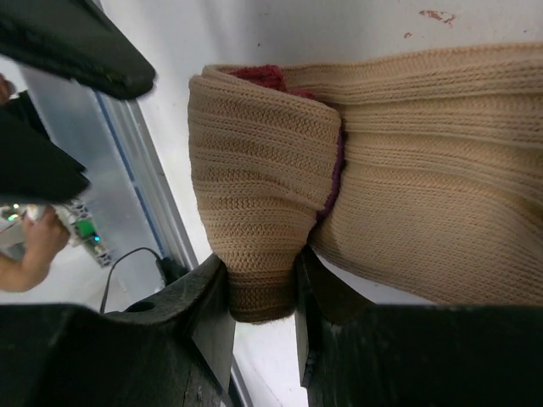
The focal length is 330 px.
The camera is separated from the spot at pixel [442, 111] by 7.8cm.
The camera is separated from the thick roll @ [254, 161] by 10.3cm.
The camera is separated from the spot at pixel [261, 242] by 10.7cm.
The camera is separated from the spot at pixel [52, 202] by 8.9cm.
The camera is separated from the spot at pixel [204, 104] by 10.2cm.
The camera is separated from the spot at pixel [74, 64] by 6.4cm.
